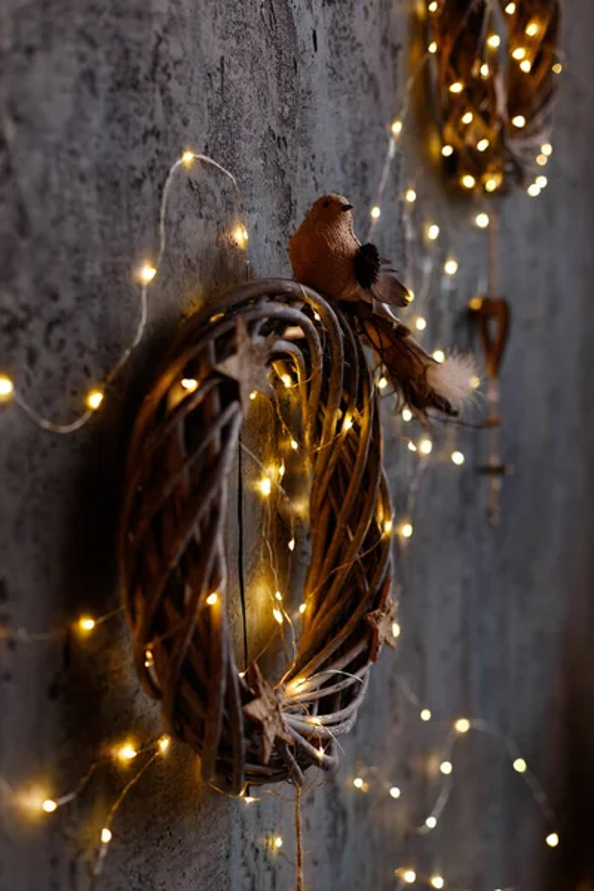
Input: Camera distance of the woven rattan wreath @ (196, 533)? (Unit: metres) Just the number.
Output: 0.824
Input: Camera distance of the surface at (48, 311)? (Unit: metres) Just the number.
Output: 0.820
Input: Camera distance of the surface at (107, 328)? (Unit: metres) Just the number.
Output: 0.858
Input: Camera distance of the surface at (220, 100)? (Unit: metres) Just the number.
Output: 0.948
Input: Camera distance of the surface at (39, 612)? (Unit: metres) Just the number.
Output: 0.821
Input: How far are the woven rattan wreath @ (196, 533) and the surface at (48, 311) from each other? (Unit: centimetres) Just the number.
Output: 14.5
